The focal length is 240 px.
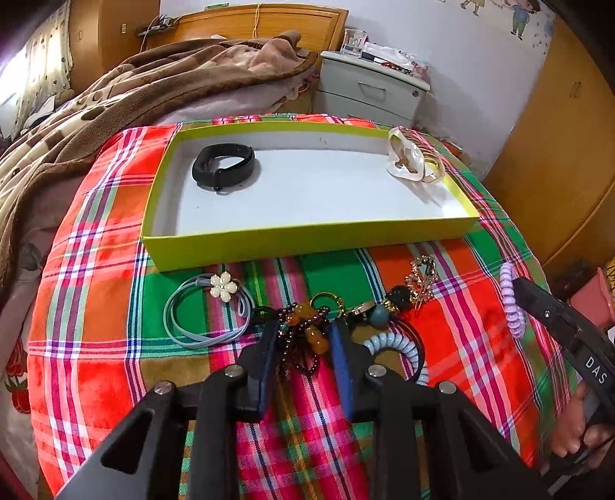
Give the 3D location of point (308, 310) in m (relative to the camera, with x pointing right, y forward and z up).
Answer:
(0.002, 0.125, -0.024)

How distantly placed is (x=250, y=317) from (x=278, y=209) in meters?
0.09

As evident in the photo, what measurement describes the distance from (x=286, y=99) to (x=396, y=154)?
60.0cm

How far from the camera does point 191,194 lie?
0.18 metres

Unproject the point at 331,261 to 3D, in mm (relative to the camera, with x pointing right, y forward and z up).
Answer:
(19, 162, 2)

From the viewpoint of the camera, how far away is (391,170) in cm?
23.9

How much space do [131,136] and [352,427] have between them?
14.93 inches

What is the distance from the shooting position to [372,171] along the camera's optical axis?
23.6 cm

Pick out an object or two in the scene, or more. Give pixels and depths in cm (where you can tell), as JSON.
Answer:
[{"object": "yellow-green tray", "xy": [307, 242], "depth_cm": 14.6}, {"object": "plaid cloth", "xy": [96, 307]}, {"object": "dark beaded bracelet", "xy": [303, 339]}]

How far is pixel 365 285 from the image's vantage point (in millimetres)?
155

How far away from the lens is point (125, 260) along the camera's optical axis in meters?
0.13

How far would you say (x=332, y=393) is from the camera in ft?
0.38

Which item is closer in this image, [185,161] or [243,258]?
[243,258]

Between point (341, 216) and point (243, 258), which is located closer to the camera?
point (243, 258)

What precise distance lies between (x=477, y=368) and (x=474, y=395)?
0.02 m

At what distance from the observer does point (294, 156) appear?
0.746 ft

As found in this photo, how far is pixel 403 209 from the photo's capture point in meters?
0.21

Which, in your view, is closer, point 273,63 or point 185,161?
point 185,161
